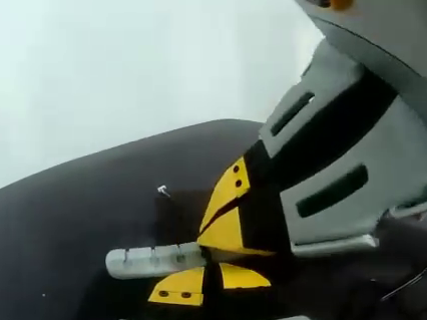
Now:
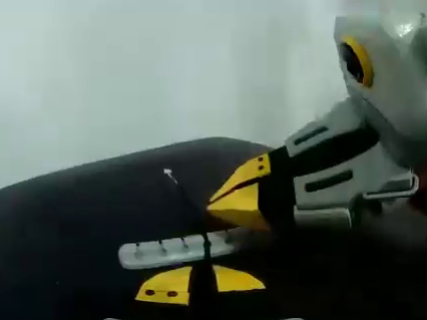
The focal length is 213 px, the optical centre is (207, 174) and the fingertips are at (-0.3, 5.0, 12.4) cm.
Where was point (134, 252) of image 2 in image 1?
[123, 260]
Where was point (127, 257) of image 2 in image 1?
[117, 265]
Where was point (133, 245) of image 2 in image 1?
[122, 251]
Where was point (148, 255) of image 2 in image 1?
[139, 263]
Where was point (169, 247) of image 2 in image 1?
[162, 255]
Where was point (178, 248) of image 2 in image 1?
[172, 256]
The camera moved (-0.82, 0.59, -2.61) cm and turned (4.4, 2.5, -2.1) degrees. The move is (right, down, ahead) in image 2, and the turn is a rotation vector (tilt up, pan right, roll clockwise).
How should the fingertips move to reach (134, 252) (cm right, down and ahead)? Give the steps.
Match in image 1: (123, 260)
Lens distortion: too large to triangulate
Estimated depth: about 13.7 cm
Right of the camera: about -5.1 cm
Down from the camera: about 5.5 cm
From the fingertips = (right, down, depth) - fingertips = (-5.1, 5.5, 13.7) - (-0.3, 5.0, 12.4) = (-4.8, 0.5, 1.3) cm
Is that point where the fingertips would close? maybe
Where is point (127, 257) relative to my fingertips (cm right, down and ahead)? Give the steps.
Match in image 1: (117, 265)
Lens distortion: too large to triangulate
Estimated depth: about 13.4 cm
Right of the camera: about -5.6 cm
Down from the camera: about 5.8 cm
From the fingertips = (right, down, depth) - fingertips = (-5.6, 5.8, 13.4) - (-0.3, 5.0, 12.4) = (-5.3, 0.8, 1.0) cm
Is that point where the fingertips would close? no
